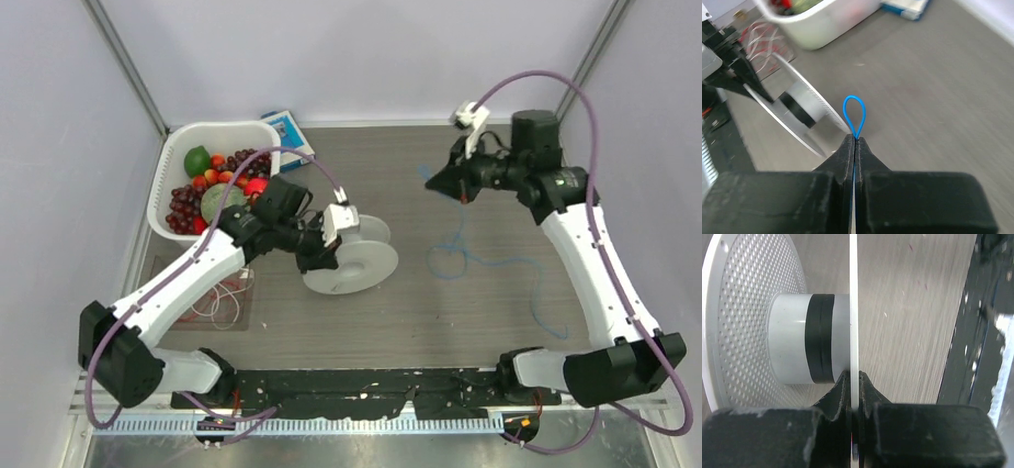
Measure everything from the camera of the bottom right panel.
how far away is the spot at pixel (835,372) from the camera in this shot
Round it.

15 centimeters

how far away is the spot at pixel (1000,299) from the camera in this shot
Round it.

35 centimeters

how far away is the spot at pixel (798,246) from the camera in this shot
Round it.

31 centimeters

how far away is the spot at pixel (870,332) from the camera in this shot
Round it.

32 centimeters

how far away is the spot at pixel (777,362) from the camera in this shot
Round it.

14 centimeters

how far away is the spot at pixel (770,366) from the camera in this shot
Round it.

14 centimeters

